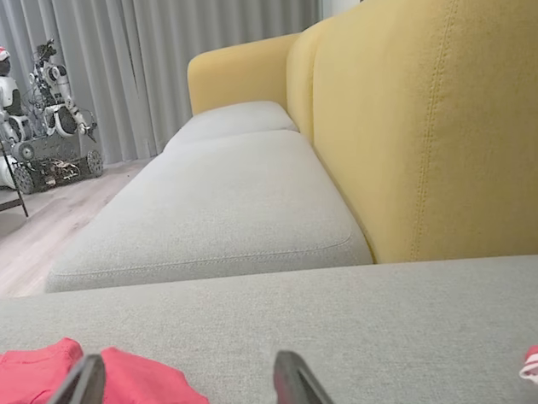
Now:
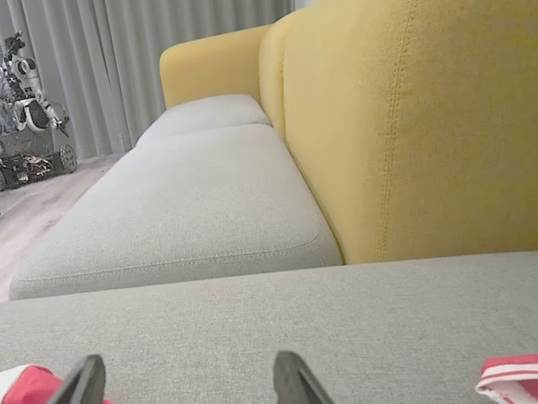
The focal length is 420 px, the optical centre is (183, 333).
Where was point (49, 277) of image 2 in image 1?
[85, 272]
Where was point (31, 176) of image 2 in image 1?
[58, 180]
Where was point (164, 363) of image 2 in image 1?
[206, 349]
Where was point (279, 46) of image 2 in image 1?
[308, 54]
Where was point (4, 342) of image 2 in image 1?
[49, 328]
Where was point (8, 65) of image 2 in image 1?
[40, 71]
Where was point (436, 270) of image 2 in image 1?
[473, 268]
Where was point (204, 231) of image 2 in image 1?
[236, 231]
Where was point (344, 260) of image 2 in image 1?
[376, 260]
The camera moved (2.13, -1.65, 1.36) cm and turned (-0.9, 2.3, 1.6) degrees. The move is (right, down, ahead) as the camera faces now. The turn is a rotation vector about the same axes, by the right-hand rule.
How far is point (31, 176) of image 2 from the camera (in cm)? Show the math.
In image 1: (58, 180)
Lens distortion: small
With the camera's turn undone = (58, 180) rotated by (0.9, -2.3, -1.6) degrees = (34, 174)
Shift in x = 34 - 31 = 3 px, too small to triangulate
Estimated depth ≈ 318.9 cm
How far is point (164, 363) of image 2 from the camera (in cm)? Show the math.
In image 1: (206, 349)
Lens distortion: small
With the camera's turn undone = (206, 349) rotated by (0.9, -2.3, -1.6) degrees = (189, 342)
Shift in x = 189 - 164 = 25 px
Pixels from centre = 189 - 183 = 6 px
Depth = (focal length * move right - pixels from centre * move ahead) / shift = (420 * 2.13 - 6 * 1.36) / 25 = (894.6 - 8.16) / 25 = 886.44 / 25 = 35.5 cm
